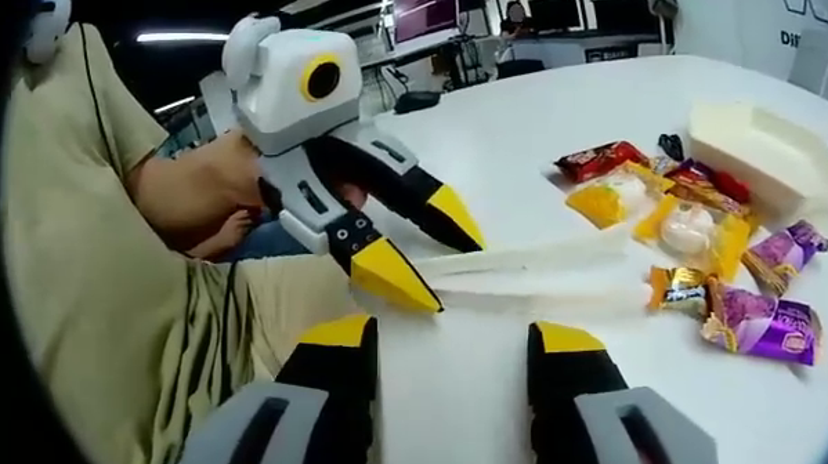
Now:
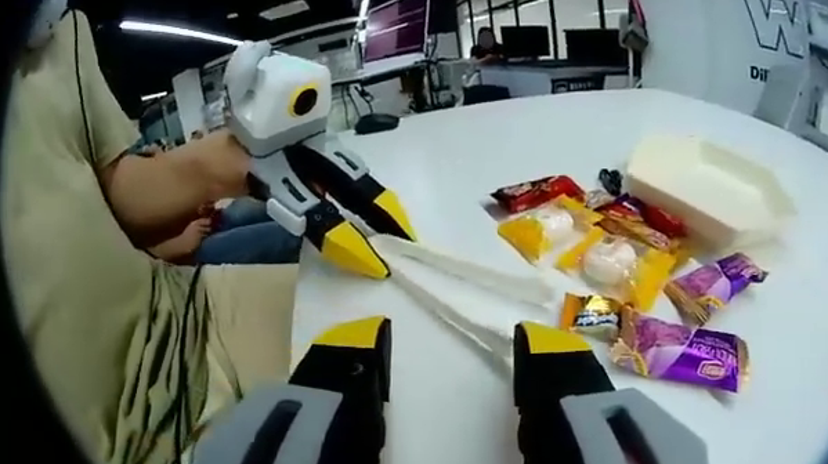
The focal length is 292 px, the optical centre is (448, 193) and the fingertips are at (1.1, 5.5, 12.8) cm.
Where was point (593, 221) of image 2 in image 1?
[665, 188]
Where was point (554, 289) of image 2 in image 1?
[639, 262]
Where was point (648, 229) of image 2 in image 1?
[720, 195]
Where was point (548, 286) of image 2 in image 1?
[631, 259]
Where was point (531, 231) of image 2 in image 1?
[604, 200]
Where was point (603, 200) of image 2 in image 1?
[670, 166]
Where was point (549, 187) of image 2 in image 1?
[614, 153]
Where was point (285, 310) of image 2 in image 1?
[338, 300]
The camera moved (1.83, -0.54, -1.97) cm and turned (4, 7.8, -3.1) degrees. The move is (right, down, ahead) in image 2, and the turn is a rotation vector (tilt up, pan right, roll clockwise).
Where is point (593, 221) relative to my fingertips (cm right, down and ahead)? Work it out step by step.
Match in image 1: (665, 188)
Lens distortion: too large to triangulate
Estimated depth ≈ 20.5 cm
Right of the camera ≈ 11.2 cm
Down from the camera ≈ 2.2 cm
Offset = (right, down, depth) - fingertips = (11.2, 2.2, 20.5) - (1.1, 5.5, 12.8) = (10.1, -3.3, 7.7) cm
Would the fingertips close on that exact spot? no
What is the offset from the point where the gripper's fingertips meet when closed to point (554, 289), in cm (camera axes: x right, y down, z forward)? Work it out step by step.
Match in image 1: (639, 262)
Lens distortion: too large to triangulate
Estimated depth ≈ 16.7 cm
Right of the camera ≈ 6.6 cm
Down from the camera ≈ 6.0 cm
Offset = (right, down, depth) - fingertips = (6.6, 6.0, 16.7) - (1.1, 5.5, 12.8) = (5.5, 0.5, 3.9) cm
Would the fingertips close on that exact spot? no
